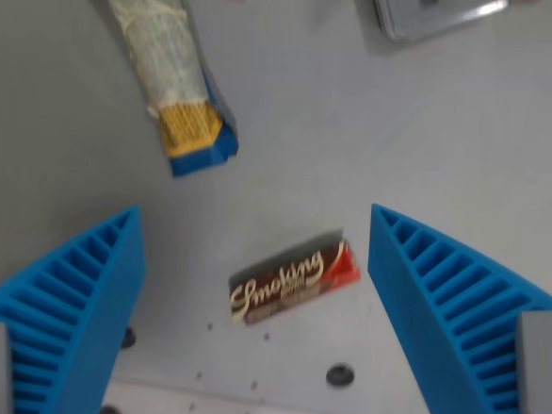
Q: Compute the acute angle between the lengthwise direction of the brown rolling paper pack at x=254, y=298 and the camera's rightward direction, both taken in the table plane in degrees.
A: about 24 degrees
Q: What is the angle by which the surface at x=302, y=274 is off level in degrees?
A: about 66 degrees
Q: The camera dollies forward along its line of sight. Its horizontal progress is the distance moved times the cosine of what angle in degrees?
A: about 69 degrees
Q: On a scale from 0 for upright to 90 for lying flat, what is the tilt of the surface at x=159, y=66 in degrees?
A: about 74 degrees
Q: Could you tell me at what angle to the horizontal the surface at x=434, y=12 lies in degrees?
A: about 7 degrees
